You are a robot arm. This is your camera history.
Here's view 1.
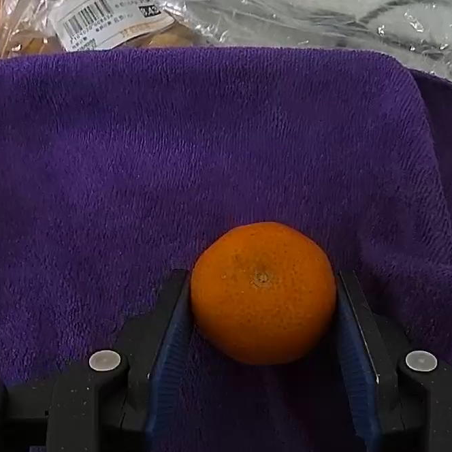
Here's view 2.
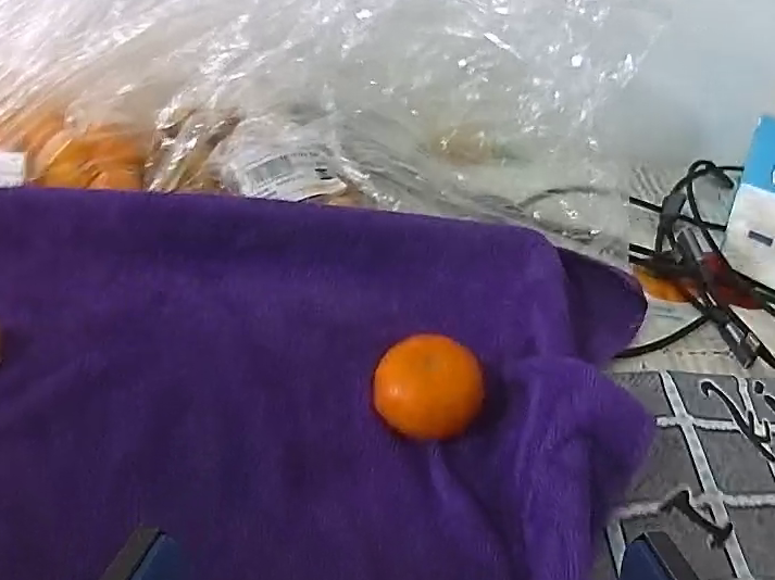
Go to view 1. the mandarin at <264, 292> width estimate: 3.7 centimetres
